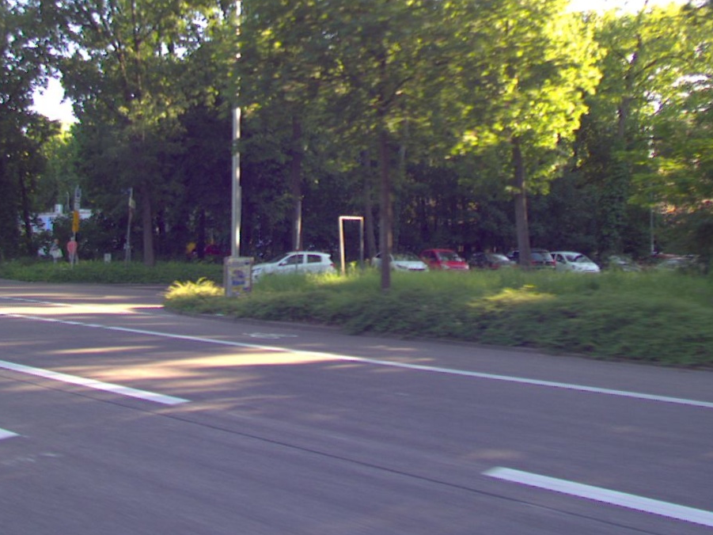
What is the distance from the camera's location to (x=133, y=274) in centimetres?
3398

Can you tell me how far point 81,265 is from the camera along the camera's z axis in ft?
115

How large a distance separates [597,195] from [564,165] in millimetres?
23246

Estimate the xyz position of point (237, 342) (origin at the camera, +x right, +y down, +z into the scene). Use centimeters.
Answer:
(-190, 116, 1251)

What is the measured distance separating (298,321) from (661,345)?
6.71 metres

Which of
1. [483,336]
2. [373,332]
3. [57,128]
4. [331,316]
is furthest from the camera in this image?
[57,128]

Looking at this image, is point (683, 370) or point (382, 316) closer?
point (683, 370)

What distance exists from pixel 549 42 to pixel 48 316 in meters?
11.5

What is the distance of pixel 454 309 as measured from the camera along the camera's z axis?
1374 centimetres

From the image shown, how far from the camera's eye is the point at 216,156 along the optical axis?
125ft

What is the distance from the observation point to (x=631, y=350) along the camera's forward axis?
11.5m

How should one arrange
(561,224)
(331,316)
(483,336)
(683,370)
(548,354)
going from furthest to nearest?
(561,224), (331,316), (483,336), (548,354), (683,370)

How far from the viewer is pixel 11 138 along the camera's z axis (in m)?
35.7

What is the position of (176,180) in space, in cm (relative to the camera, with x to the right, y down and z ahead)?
(-947, -443, 4062)

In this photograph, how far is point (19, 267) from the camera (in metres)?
39.3

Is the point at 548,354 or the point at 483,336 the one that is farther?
the point at 483,336

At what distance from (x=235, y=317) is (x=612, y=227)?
3784 centimetres

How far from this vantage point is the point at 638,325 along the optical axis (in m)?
12.0

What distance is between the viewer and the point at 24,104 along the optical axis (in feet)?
131

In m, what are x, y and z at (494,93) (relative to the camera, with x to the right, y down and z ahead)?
(2.31, -2.87, 13.55)

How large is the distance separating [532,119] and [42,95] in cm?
2970

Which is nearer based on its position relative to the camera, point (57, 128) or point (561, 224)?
point (57, 128)

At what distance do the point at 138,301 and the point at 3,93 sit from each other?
22.9 meters
